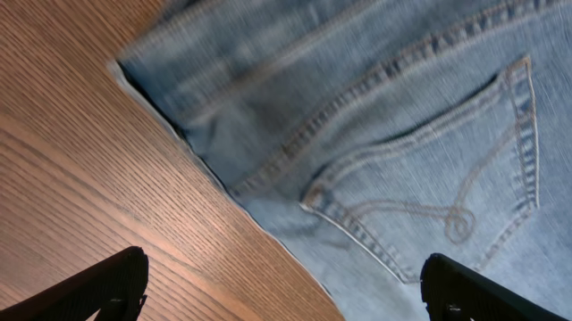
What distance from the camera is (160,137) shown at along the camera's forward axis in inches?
7.58

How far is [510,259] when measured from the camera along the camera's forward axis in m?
0.233

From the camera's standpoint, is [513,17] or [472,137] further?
[472,137]

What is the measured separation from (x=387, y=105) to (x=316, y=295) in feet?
0.532

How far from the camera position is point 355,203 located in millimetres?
211

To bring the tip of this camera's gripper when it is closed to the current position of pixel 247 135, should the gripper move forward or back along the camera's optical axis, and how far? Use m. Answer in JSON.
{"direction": "forward", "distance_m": 0.100}

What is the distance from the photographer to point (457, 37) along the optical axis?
0.179 meters

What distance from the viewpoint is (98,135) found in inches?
7.52

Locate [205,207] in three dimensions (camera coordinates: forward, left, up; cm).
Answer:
(21.1, 5.9, -3.3)

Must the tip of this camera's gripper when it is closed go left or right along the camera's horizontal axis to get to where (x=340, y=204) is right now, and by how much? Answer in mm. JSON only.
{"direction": "right", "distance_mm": 40}

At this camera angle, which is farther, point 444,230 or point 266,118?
point 444,230

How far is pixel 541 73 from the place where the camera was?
186mm

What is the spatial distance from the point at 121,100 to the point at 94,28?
4.3 cm

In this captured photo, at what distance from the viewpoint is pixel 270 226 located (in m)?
0.217

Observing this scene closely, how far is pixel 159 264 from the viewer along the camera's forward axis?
8.94 inches

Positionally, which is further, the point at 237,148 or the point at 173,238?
the point at 173,238

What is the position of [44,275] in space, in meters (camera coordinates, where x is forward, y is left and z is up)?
(0.228, 0.193, -0.091)

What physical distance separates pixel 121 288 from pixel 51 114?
0.162m

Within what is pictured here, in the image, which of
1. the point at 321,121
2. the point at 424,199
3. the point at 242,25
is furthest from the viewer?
the point at 424,199

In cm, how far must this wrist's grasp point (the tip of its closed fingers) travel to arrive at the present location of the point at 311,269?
14.8

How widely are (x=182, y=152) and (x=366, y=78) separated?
0.131m

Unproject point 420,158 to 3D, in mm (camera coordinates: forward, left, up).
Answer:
(204, -94, 2)

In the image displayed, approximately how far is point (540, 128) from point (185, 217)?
10.16 inches

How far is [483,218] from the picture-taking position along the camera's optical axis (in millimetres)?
222

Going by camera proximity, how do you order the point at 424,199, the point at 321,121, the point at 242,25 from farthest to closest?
the point at 424,199
the point at 321,121
the point at 242,25

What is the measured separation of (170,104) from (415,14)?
0.161 meters

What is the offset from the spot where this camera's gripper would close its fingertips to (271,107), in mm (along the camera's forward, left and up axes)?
(94, 9, 69)
